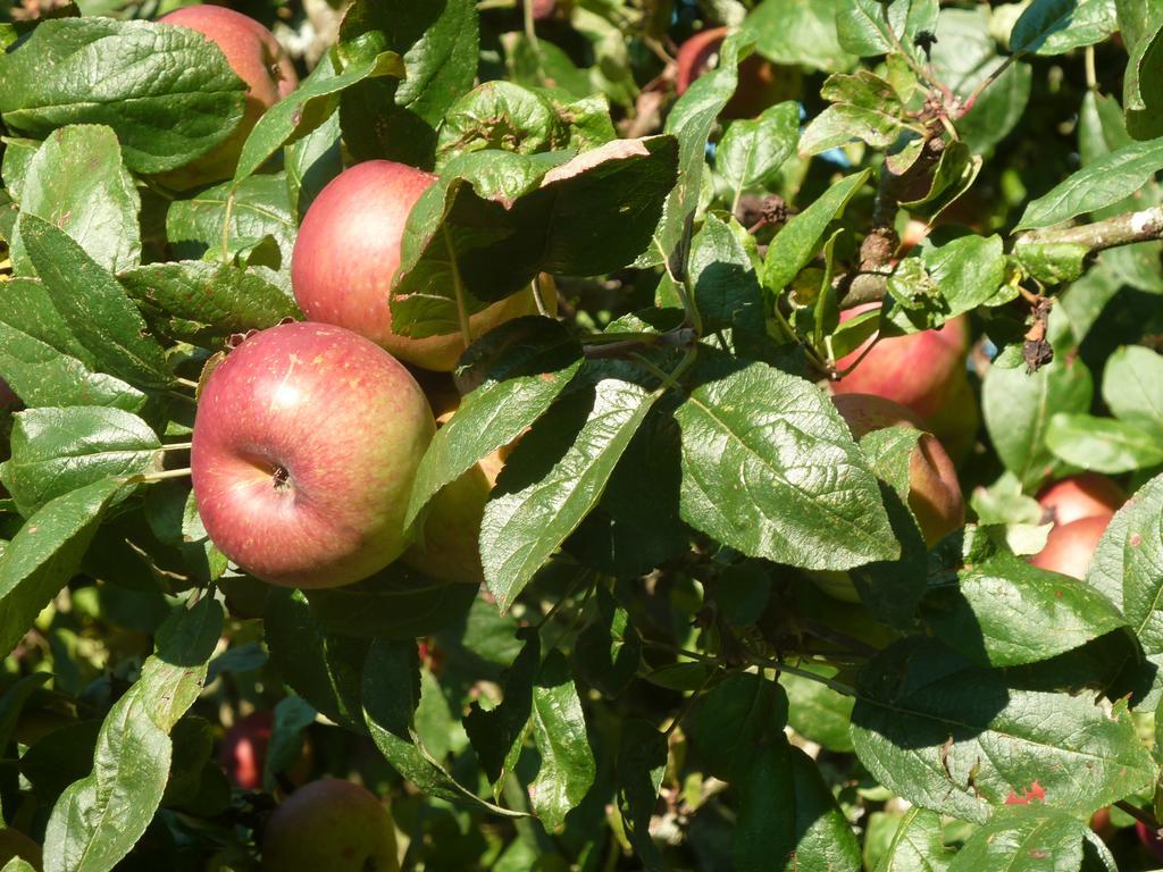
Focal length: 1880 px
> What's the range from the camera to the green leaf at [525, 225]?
About 50.5 cm from the camera.
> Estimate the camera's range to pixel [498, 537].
About 50.0 cm.
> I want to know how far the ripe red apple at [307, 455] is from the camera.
Close to 51.0 cm.
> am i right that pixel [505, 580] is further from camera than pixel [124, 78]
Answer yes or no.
no
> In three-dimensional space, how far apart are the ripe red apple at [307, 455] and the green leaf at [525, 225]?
It's about 8.6 cm.
